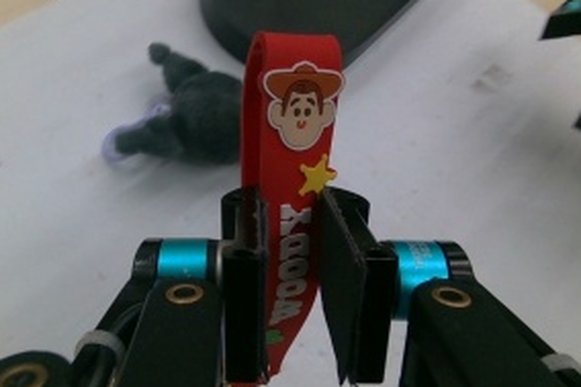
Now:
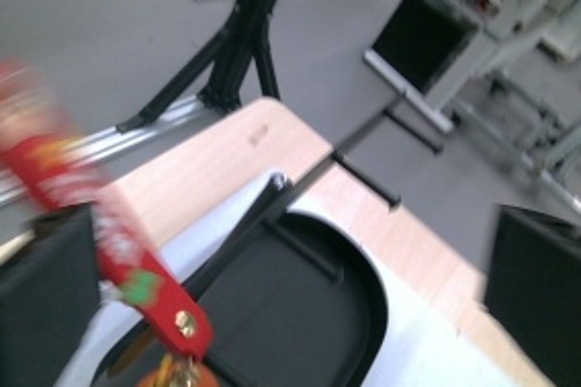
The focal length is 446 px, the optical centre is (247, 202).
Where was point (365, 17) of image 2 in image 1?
out of view
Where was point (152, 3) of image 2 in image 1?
out of view
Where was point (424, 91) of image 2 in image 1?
out of view
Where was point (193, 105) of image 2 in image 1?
out of view
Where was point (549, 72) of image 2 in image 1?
out of view
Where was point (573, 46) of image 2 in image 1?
out of view
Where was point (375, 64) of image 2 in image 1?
out of view
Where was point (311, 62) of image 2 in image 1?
out of view
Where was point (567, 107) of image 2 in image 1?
out of view
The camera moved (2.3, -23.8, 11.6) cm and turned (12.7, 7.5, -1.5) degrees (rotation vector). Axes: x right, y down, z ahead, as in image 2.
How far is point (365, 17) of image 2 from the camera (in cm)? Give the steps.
In image 1: out of view, so can't triangulate
Depth by eye ≈ 227.2 cm
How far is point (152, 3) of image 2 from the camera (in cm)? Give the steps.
In image 1: out of view, so can't triangulate
Depth by eye ≈ 170.2 cm
